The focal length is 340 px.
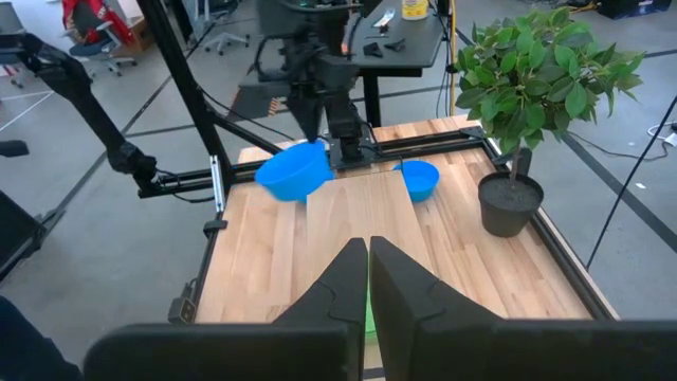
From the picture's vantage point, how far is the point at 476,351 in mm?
43

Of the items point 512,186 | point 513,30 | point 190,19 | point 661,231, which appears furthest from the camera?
point 190,19

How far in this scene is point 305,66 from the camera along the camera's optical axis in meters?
0.493

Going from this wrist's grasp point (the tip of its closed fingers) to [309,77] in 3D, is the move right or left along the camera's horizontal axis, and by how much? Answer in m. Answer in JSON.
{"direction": "left", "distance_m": 0.049}

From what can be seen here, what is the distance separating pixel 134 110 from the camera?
3.443 meters

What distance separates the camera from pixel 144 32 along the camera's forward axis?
461.5cm

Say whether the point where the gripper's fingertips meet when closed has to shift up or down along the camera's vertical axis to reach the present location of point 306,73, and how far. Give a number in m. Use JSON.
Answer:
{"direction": "up", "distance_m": 0.192}

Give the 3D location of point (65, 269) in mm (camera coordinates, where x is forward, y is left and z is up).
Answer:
(2010, 1597, -450)

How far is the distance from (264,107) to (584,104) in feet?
9.522

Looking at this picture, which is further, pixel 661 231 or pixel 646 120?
pixel 646 120

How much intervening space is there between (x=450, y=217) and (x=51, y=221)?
274.0 cm

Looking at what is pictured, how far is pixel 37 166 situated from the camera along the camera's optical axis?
2.971m

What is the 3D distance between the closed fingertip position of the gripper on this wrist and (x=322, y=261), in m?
0.462

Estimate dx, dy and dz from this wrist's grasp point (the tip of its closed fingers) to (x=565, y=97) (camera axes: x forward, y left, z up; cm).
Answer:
(33.1, -28.7, 14.1)

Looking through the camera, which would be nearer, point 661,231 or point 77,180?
point 661,231

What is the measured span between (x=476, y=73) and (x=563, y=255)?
40.9 centimetres

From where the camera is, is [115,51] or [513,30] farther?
[115,51]

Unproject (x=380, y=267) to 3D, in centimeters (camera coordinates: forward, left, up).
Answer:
(8.7, -1.1, -1.9)

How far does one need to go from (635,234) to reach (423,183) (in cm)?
149.9

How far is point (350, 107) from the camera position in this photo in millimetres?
854

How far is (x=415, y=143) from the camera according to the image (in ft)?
3.257

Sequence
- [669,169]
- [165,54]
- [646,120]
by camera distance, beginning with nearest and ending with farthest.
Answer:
[165,54], [669,169], [646,120]

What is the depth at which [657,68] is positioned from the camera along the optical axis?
8.771 feet

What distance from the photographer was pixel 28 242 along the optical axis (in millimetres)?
2178

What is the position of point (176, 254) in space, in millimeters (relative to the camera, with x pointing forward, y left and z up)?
(1956, 909, -351)

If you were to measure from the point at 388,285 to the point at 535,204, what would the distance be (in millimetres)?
684

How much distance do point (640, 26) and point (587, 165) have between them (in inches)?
92.10
